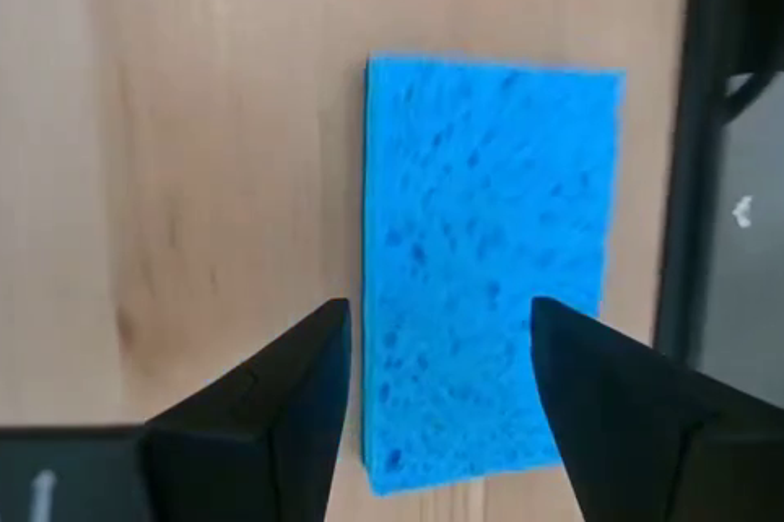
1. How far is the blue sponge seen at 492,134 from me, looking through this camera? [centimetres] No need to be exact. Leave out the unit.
13
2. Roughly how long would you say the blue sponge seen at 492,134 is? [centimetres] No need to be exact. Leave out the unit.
10
